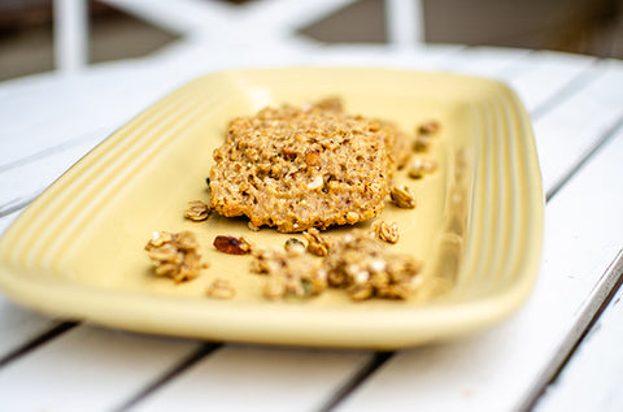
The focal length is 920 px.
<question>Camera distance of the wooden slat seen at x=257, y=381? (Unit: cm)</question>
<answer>It's 32.4 cm away.</answer>
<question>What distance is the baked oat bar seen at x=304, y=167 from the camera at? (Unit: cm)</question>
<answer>The baked oat bar seen at x=304, y=167 sits about 41.3 cm away.</answer>
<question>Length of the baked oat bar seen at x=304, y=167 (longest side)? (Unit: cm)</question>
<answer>9.0 cm, roughly.</answer>
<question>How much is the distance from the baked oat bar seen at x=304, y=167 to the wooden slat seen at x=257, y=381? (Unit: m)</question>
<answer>They're about 0.120 m apart.</answer>
